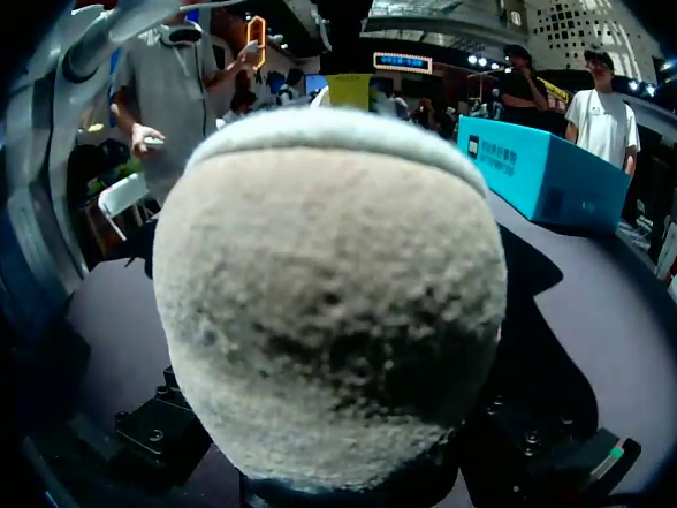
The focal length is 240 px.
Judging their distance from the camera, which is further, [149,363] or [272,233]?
[149,363]

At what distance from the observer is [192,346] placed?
0.04m

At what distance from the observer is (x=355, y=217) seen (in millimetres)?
35

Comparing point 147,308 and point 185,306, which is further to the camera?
point 147,308

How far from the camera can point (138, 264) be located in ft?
0.72

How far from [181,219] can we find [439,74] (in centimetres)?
706.3

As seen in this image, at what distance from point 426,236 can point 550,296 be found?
0.714ft

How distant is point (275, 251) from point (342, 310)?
0.043 feet

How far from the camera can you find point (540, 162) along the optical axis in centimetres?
24.0

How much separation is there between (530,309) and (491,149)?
0.37 m

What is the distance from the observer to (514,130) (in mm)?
289

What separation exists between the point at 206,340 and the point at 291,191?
0.103ft

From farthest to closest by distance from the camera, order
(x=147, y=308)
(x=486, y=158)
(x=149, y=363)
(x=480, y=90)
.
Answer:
(x=480, y=90), (x=486, y=158), (x=147, y=308), (x=149, y=363)

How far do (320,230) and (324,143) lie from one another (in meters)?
0.01

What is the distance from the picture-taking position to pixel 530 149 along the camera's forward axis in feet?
0.85

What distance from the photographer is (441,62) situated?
4463 millimetres

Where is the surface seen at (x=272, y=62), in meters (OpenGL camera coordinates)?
(-1.541, 4.371, -4.120)

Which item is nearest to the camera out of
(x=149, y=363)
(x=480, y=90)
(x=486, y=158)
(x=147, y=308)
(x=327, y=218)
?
(x=327, y=218)

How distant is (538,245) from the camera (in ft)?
0.74

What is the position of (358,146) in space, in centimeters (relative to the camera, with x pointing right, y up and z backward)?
(0.3, 1.8, -3.7)

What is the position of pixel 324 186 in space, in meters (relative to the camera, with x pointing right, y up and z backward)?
(-0.002, 0.010, -0.035)

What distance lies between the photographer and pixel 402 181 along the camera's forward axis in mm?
35
